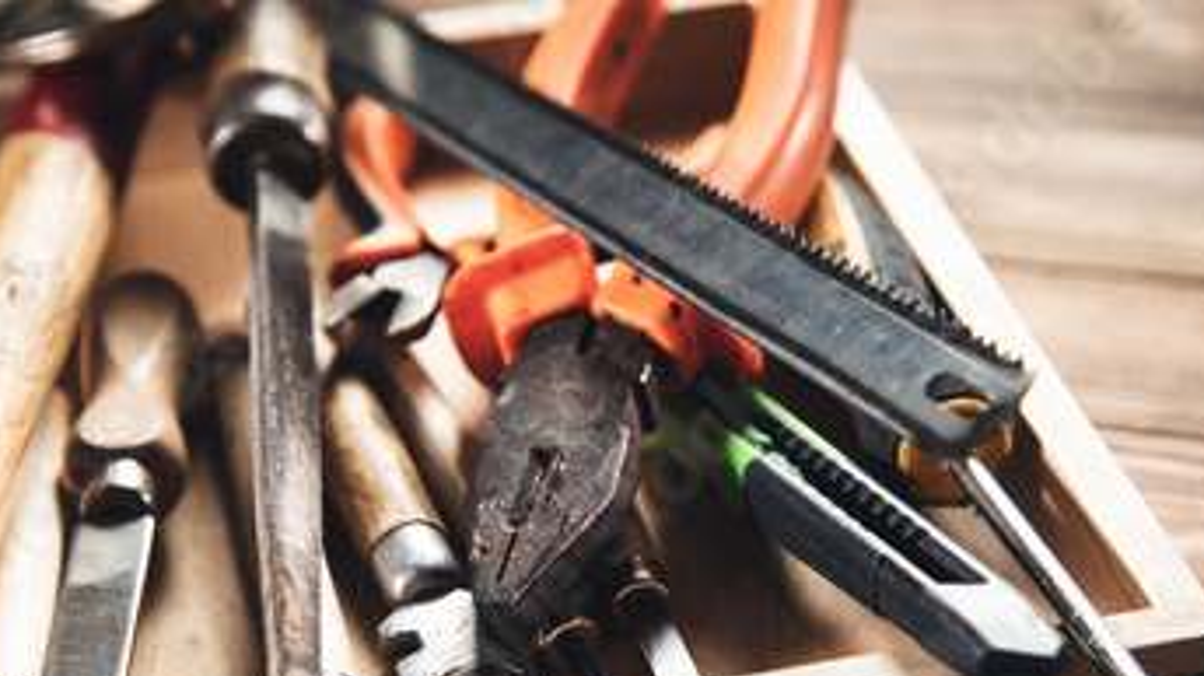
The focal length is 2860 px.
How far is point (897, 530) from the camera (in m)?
0.68
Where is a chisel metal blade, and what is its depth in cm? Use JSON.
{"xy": [285, 464], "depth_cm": 69.6}
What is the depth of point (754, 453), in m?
0.71
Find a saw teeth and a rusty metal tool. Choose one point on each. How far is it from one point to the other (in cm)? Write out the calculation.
Saw teeth: pixel (820, 253), depth ≈ 69.9 cm
Rusty metal tool: pixel (113, 513), depth ≈ 72.4 cm
Gap in the image plane ≈ 18.8 cm
Depth gap = 72.4 - 69.9 = 2.5 cm
Distance = sqrt(gap in the image plane^2 + depth gap^2) = sqrt(18.8^2 + 2.5^2) = 19.0 cm
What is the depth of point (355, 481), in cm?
72.9
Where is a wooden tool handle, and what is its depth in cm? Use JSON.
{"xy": [22, 569], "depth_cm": 70.5}
